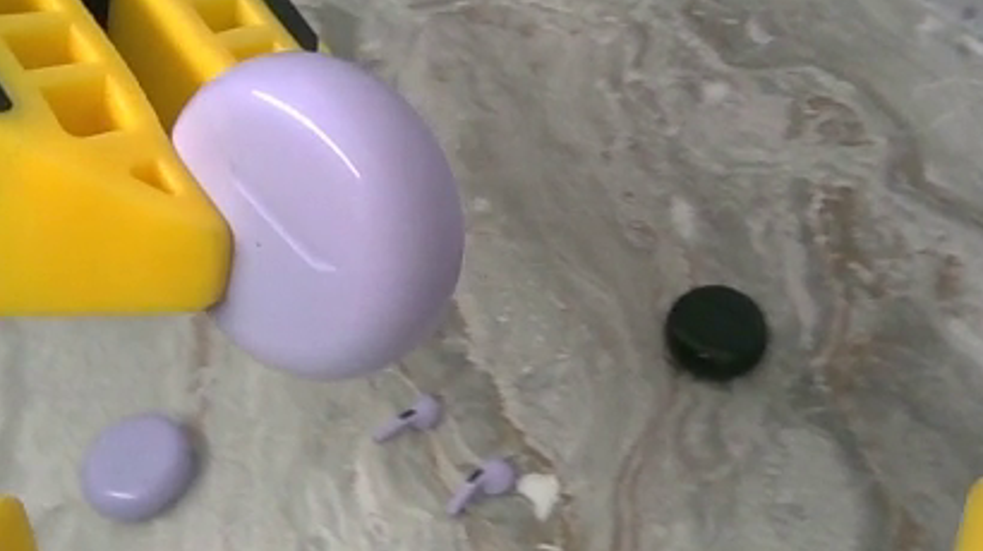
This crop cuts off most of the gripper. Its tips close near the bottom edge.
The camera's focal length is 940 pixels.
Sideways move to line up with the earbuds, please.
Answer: left: 0.1 centimeters
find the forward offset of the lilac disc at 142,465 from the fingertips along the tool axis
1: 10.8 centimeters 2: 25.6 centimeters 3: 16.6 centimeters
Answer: 2
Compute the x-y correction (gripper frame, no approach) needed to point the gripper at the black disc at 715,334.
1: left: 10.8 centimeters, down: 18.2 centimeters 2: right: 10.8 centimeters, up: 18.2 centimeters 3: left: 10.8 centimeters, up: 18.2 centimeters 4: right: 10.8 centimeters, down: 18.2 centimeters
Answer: 4
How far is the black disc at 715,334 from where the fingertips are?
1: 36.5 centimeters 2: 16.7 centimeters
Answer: 1
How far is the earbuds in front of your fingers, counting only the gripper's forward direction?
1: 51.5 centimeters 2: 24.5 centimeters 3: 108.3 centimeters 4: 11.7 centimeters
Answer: 2
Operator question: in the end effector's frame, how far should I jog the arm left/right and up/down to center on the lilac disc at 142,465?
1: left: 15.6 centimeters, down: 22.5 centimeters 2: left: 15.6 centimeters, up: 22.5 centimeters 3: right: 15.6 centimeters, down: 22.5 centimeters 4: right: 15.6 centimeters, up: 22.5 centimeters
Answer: 1
